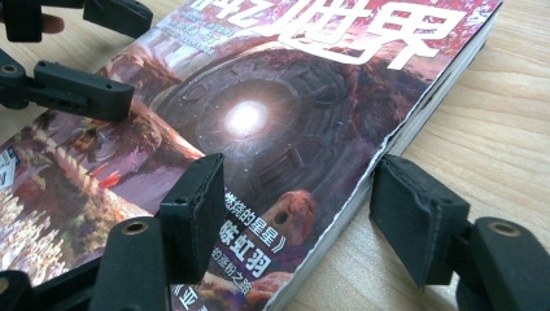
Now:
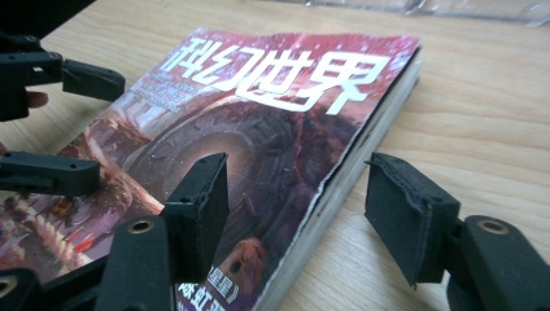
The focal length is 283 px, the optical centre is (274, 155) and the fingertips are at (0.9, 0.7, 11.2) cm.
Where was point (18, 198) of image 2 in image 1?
[36, 128]
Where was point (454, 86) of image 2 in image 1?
[522, 45]
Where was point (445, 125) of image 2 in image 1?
[510, 85]
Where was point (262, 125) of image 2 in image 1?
[309, 75]
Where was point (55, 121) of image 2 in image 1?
[71, 53]
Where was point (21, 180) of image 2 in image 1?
[55, 94]
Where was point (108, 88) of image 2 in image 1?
[133, 22]
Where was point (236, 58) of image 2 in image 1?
[279, 3]
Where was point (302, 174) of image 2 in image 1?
[360, 128]
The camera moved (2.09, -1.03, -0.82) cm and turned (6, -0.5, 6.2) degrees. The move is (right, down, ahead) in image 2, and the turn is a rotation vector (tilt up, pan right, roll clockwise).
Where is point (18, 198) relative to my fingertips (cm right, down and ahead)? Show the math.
In image 1: (36, 128)
Lens distortion: small
Corrected for the turn = (36, 128) rotated by (-6, 0.5, -6.2) degrees = (40, 183)
Disparity in x = 40 - 18 = 22 px
Pixels from centre = 40 - 274 = -234 px
Depth = (focal length * move right - pixels from centre * move ahead) / disparity = (283 * 2.09 - (-234) * (-0.82)) / 22 = (591.47 - 191.88) / 22 = 399.59 / 22 = 18.2 cm
Right of the camera = (x - centre x) * depth / focal length = (18 - 274) * 18.2 / 283 = -16.5 cm
Down from the camera = (y - centre y) * depth / focal length = (198 - 155) * 18.2 / 283 = 2.8 cm
Offset = (right, down, depth) - fingertips = (-16.5, 2.8, 18.2) - (0.9, 0.7, 11.2) = (-17.4, 2.1, 7.0) cm
Is that point where the fingertips would close? no
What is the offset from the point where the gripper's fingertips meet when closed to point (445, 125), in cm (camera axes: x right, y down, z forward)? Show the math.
In image 1: (510, 85)
Lens distortion: small
Corrected for the turn = (510, 85) rotated by (-6, 0.5, -6.2) degrees = (501, 91)
Disparity in x = 501 - 445 = 56 px
Pixels from centre = 501 - 274 = 227 px
Depth = (focal length * move right - pixels from centre * move ahead) / disparity = (283 * 2.09 - 227 * (-0.82)) / 56 = (591.47 - (-186.14)) / 56 = 777.61 / 56 = 13.9 cm
Right of the camera = (x - centre x) * depth / focal length = (445 - 274) * 13.9 / 283 = 8.4 cm
Down from the camera = (y - centre y) * depth / focal length = (125 - 155) * 13.9 / 283 = -1.5 cm
Offset = (right, down, depth) - fingertips = (8.4, -1.5, 13.9) - (0.9, 0.7, 11.2) = (7.5, -2.2, 2.7) cm
Is that point where the fingertips would close? no
